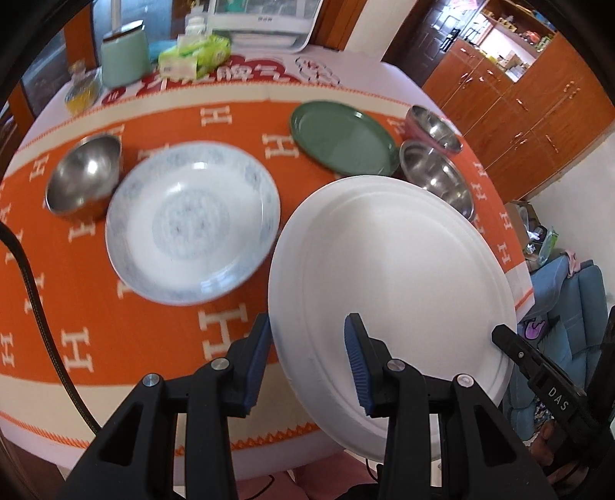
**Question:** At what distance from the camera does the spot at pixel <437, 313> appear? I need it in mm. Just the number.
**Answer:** 163

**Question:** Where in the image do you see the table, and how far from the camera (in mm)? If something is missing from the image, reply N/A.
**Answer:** <115, 308>, 170 mm

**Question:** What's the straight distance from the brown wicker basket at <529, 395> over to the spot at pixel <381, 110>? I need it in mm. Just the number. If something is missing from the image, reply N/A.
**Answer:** N/A

